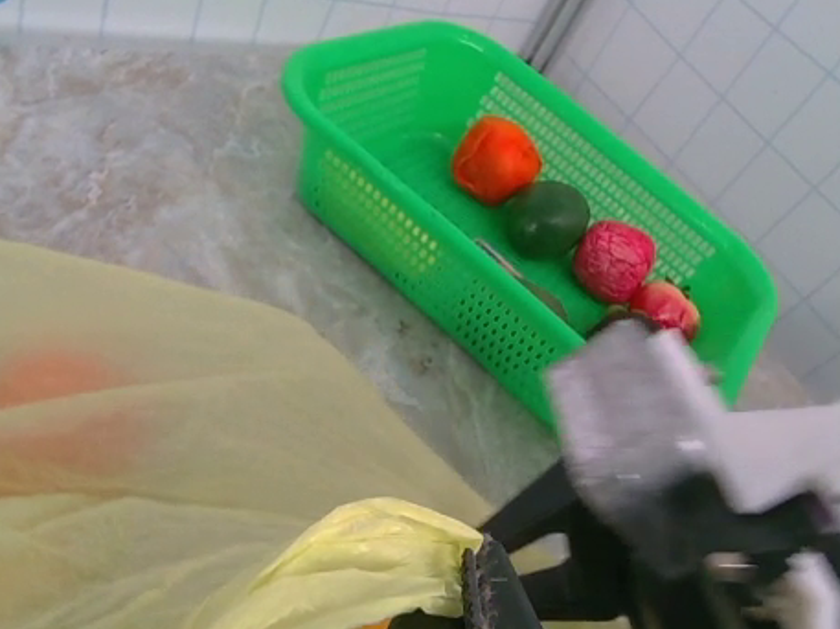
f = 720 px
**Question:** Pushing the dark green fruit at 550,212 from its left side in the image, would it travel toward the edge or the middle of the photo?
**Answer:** The edge.

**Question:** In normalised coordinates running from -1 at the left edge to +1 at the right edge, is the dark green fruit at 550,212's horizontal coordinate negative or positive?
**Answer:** Positive.

